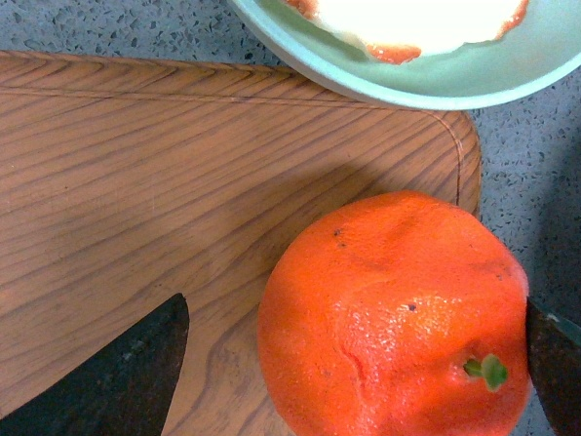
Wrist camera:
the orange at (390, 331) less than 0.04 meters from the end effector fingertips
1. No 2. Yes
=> 2. Yes
